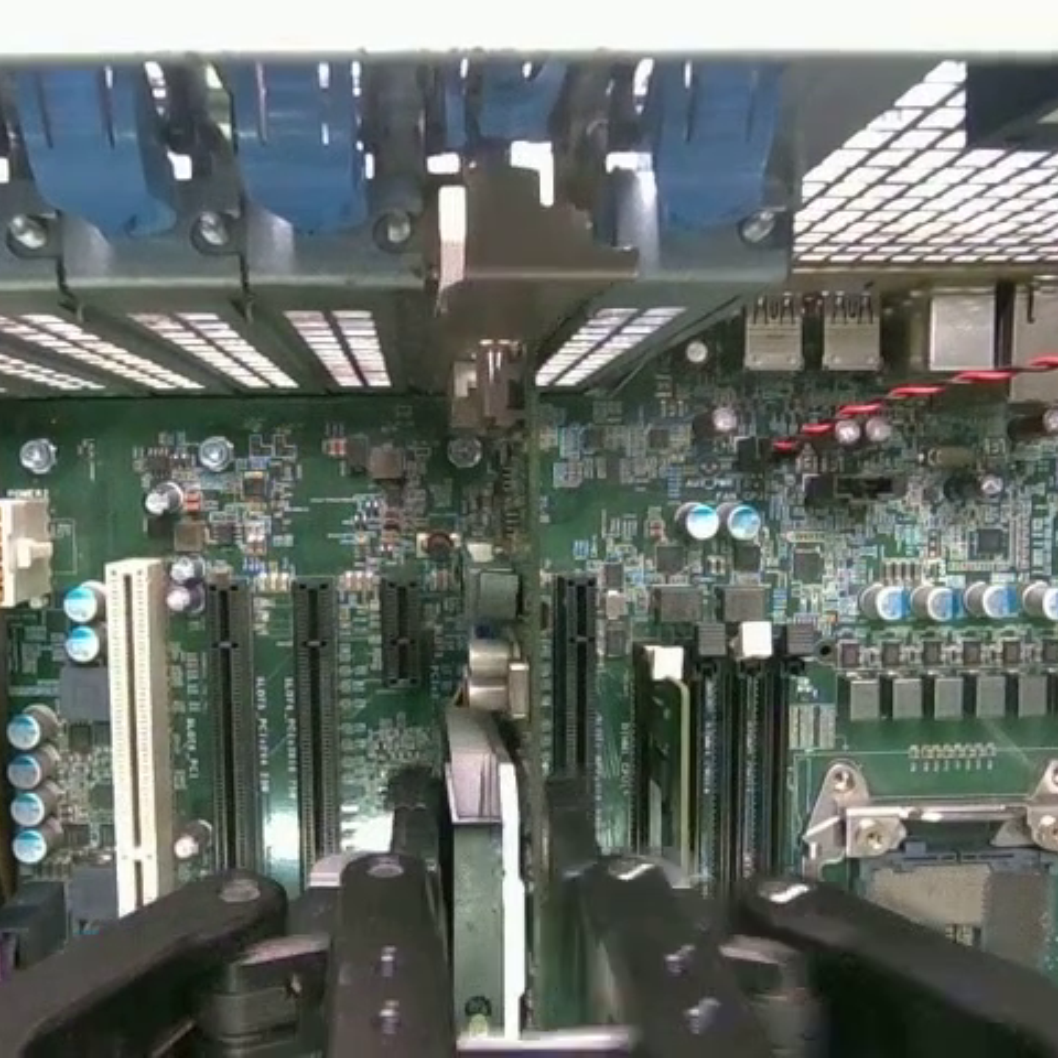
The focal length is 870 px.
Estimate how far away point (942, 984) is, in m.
0.081
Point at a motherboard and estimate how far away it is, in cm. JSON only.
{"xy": [849, 664], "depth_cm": 21.1}
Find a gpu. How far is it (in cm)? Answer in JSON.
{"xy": [490, 818], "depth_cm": 13.3}
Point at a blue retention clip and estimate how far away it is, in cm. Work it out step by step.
Location: (300, 144)
Edges: (238, 149), (359, 144)
Apparent size = sqrt((359 - 238)^2 + (149 - 144)^2) = 121 px
True size ≈ 1.2 cm
Depth = focal length * true size / apparent size = 870 * 1.2 / 121 = 8.6 cm
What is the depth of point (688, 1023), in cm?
7.4
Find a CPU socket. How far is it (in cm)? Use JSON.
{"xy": [970, 847], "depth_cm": 21.3}
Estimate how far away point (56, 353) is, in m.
0.139
